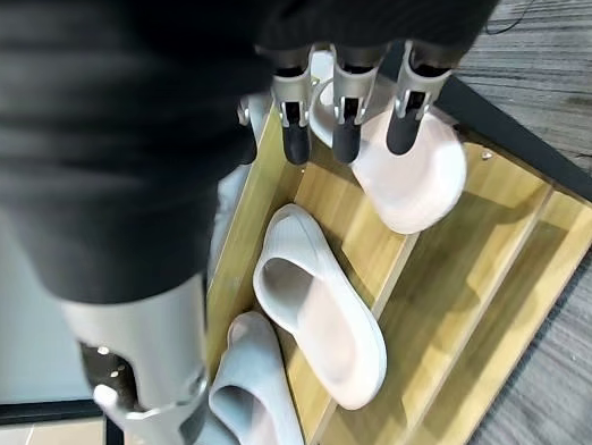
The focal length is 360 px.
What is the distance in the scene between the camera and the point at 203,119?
0.054 m

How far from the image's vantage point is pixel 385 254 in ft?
1.087

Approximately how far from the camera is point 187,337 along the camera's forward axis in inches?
2.83

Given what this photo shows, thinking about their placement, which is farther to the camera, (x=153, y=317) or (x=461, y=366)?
(x=461, y=366)

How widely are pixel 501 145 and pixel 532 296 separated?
1.170ft

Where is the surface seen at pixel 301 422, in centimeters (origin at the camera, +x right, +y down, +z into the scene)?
(0.5, 21.3, 37.7)

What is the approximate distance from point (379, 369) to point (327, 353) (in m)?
0.056

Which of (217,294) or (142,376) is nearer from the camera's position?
(142,376)

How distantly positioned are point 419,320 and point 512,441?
33.4cm

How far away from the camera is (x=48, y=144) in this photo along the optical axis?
4.6 cm

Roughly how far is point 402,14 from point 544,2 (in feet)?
2.872

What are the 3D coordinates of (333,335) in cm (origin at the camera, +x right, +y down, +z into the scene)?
(3.4, 10.3, 32.6)

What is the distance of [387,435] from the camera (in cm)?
49.5

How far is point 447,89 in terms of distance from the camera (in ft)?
0.833

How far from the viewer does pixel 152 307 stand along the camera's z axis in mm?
62

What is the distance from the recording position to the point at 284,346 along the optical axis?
1.438 feet

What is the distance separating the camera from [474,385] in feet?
1.927

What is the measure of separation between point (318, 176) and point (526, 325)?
1.298ft

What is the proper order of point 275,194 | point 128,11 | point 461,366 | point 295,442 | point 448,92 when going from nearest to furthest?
point 128,11 → point 448,92 → point 295,442 → point 275,194 → point 461,366

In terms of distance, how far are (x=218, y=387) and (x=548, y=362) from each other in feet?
1.766

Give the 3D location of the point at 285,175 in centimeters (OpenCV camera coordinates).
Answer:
(-1.4, -6.2, 46.4)

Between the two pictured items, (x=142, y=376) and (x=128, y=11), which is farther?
(x=142, y=376)

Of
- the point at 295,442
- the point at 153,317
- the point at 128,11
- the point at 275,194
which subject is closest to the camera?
the point at 128,11
